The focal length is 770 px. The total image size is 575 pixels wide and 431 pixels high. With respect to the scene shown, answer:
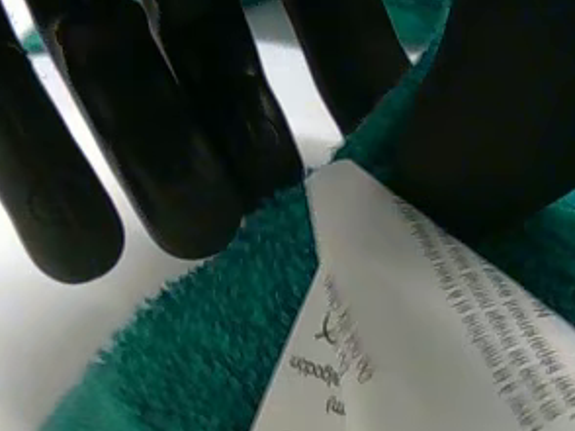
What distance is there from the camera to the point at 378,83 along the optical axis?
0.146m

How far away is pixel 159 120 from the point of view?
4.92 inches

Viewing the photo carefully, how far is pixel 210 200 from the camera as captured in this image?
125 millimetres

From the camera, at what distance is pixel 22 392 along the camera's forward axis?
0.149m

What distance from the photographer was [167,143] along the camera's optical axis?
0.409 ft

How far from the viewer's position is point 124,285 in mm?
169

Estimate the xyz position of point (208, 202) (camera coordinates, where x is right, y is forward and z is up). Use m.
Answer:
(-0.013, 0.125, 0.002)

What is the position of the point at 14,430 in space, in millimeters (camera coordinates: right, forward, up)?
(-51, 141, -40)

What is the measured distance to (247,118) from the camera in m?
0.136

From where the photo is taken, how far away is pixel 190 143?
12.6 cm

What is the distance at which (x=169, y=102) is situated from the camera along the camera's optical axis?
12.6 cm
